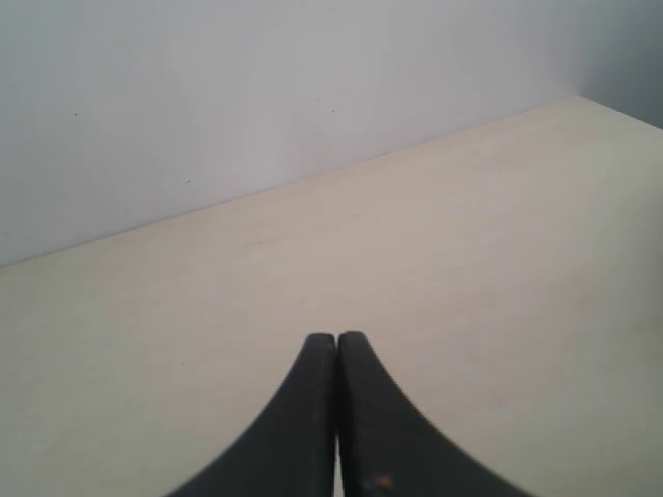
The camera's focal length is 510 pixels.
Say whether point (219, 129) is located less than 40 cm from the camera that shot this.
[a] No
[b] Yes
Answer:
[a] No
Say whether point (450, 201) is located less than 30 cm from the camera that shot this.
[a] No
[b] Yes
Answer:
[a] No
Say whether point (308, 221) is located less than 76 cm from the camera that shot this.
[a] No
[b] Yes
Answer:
[b] Yes
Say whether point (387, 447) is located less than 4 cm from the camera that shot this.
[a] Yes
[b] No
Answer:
[b] No
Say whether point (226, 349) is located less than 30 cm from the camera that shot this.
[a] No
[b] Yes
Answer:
[a] No
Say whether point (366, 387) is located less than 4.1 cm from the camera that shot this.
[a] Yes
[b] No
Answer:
[b] No
